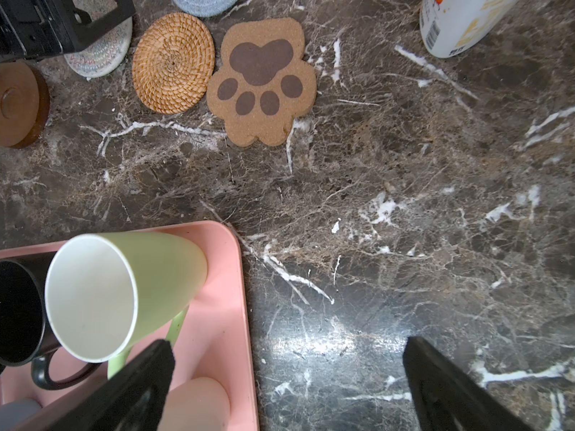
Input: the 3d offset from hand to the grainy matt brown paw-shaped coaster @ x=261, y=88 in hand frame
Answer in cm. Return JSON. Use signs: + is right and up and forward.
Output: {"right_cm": -2.5, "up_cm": 8.3, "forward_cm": 21.3}
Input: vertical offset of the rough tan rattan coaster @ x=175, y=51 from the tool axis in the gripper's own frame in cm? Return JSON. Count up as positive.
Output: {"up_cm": 11.8}
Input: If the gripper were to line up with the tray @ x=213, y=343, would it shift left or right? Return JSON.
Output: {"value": "left"}
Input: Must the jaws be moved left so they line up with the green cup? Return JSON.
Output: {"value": true}
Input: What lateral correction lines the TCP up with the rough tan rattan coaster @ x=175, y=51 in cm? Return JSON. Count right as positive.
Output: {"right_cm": -12.4}
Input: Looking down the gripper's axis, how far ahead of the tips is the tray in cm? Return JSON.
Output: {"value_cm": 11.1}
